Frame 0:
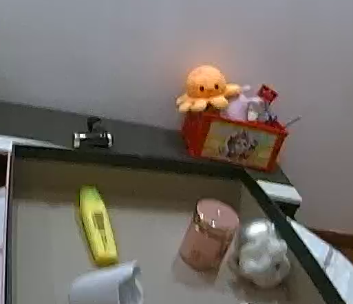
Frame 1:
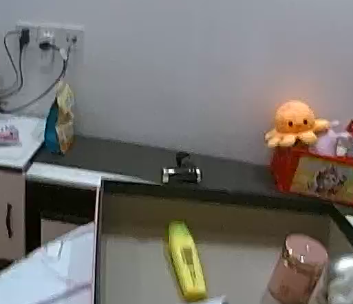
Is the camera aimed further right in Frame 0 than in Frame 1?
yes
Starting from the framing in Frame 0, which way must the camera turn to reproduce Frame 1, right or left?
left
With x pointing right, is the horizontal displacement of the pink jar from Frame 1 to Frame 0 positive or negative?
negative
